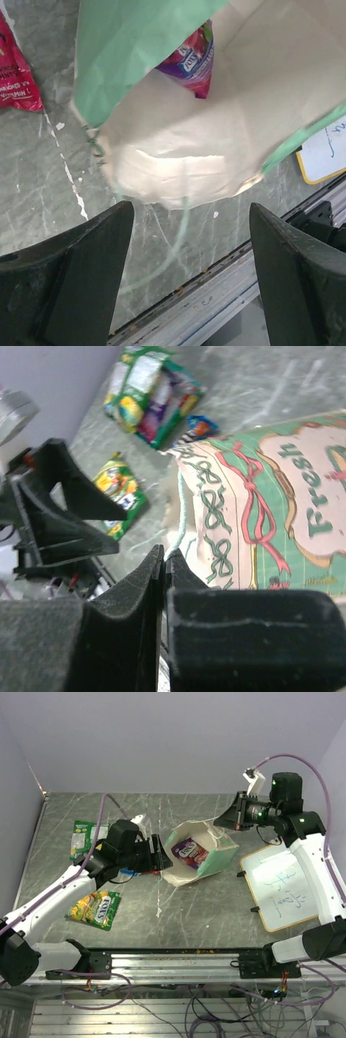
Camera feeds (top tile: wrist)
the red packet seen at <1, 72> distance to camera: 246 millimeters
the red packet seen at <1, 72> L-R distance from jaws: left: 180 millimeters
